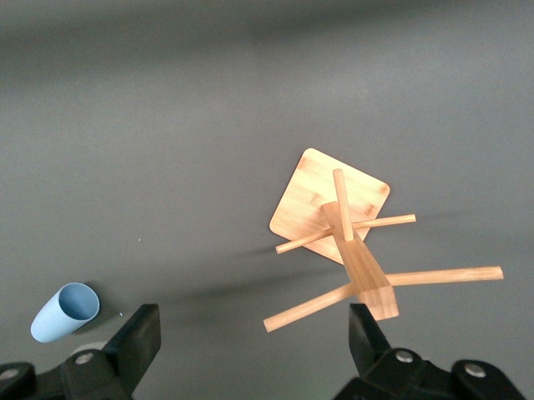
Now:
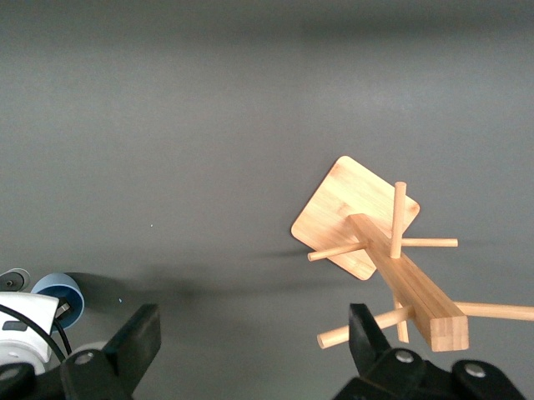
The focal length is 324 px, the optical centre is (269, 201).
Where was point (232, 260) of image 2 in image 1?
[219, 262]
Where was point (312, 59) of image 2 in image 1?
[265, 60]
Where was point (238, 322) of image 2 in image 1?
[233, 320]
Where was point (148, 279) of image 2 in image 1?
[143, 290]
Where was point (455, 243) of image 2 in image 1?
[413, 218]
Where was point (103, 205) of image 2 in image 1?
[92, 226]
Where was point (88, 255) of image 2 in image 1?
[85, 275]
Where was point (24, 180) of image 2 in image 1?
[16, 213]
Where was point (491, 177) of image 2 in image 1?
[455, 148]
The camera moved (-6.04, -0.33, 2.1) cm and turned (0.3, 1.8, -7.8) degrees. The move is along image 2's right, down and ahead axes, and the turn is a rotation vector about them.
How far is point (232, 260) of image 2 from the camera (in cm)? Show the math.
Match in image 1: (219, 262)
Lens distortion: small
Corrected for the turn = (219, 262) rotated by (-0.3, -1.8, 7.8) degrees = (200, 256)
Parallax in x = 200 − 232 = -32 px
Pixels from centre = 200 − 269 = -69 px
Depth = (focal length × move right − pixels from centre × move ahead) ÷ parallax = (324 × (-6.04) − (-69) × 2.1) ÷ (-32) = (-1956.96 − (-144.9)) ÷ (-32) = -1812.06 ÷ (-32) = 56.6 cm
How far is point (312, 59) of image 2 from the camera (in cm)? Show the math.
Match in image 1: (265, 60)
Lens distortion: small
Corrected for the turn = (265, 60) rotated by (-0.3, -1.8, 7.8) degrees = (274, 62)
Parallax in x = 274 − 312 = -38 px
Pixels from centre = 274 − 269 = 5 px
Depth = (focal length × move right − pixels from centre × move ahead) ÷ parallax = (324 × (-6.04) − 5 × 2.1) ÷ (-38) = (-1956.96 − 10.5) ÷ (-38) = -1967.46 ÷ (-38) = 51.8 cm
